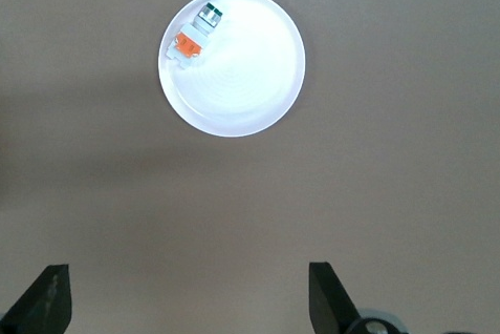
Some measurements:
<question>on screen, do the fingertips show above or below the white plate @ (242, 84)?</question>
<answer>below</answer>
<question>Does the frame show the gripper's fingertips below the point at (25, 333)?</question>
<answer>no</answer>
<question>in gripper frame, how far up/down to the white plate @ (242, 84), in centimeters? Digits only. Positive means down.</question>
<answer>-6.7</answer>
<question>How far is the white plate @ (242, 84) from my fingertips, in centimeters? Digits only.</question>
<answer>38.3</answer>
